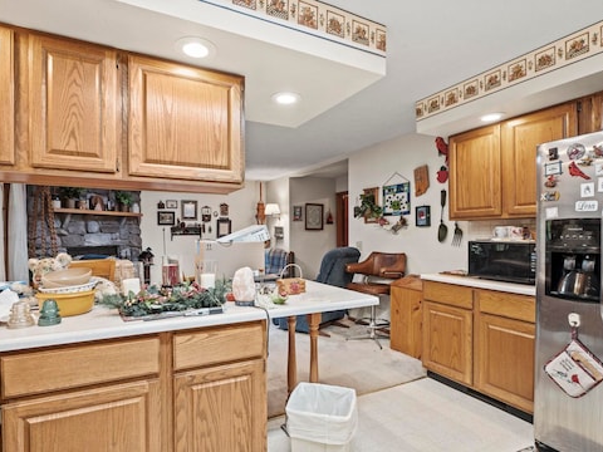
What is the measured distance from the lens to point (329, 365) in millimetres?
3344

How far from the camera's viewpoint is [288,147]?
15.9 ft

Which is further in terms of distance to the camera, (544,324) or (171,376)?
(544,324)

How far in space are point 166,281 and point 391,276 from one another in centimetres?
300

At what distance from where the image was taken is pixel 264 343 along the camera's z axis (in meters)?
1.76

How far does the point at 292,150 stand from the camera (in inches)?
197

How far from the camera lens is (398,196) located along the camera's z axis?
4.50m

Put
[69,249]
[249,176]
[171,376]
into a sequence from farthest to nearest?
[249,176] > [69,249] > [171,376]

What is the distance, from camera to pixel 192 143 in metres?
1.85

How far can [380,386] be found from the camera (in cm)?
296

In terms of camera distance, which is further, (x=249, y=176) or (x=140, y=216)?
(x=249, y=176)

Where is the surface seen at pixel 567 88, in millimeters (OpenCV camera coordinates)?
(1607, -836, 2283)

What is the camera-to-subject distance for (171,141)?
180 cm

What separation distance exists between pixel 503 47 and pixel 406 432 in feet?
8.06

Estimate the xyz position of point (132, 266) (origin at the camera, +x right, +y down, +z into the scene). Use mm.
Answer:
(-1151, 277, 2369)

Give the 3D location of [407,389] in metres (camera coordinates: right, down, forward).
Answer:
(0.83, 1.30, 2.90)

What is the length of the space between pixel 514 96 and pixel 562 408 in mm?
1908

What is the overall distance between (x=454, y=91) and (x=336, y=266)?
2399 mm

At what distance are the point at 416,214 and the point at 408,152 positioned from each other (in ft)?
2.42

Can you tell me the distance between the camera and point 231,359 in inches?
64.8

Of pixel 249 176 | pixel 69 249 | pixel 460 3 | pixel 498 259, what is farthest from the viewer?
pixel 249 176

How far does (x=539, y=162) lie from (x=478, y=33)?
822 millimetres

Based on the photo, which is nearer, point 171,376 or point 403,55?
point 171,376
